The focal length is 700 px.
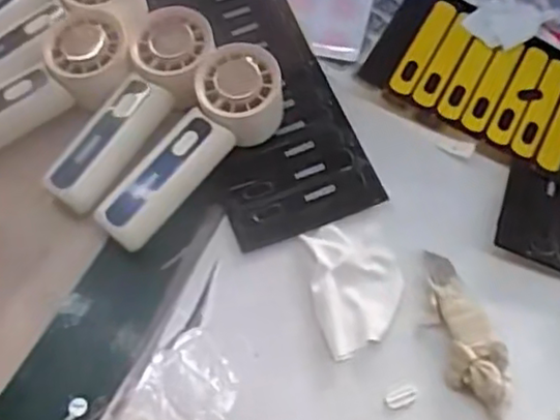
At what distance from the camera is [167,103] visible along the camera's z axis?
1.606 ft

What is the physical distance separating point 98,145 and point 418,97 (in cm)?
23.1

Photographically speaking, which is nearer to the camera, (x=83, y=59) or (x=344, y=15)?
(x=83, y=59)

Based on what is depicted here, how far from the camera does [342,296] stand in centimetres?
45.0

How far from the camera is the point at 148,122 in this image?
49.0 centimetres

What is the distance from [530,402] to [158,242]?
0.829ft

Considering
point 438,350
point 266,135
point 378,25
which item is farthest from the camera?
point 378,25

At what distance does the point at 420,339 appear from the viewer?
444 millimetres

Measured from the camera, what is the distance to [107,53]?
0.476 meters

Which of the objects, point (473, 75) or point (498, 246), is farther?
point (473, 75)

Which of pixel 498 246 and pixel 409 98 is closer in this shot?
pixel 498 246

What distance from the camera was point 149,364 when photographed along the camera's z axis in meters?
0.438

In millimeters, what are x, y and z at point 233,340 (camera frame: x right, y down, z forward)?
(-29, 80, 441)

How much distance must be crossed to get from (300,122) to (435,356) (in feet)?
0.623

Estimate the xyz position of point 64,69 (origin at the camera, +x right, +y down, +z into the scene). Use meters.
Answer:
(-0.147, -0.096, 0.477)

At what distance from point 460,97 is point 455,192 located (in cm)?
7.6

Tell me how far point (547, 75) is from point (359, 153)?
0.524 feet

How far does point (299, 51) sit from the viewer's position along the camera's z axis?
53.2 cm

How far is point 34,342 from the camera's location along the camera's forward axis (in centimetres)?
44.6

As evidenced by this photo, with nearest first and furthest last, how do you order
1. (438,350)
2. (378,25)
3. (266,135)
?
(438,350) → (266,135) → (378,25)

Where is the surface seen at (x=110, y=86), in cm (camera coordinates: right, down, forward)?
(-11.8, -8.6, 48.5)

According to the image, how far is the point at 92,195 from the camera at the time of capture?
0.468 m

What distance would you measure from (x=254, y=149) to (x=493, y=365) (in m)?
0.216
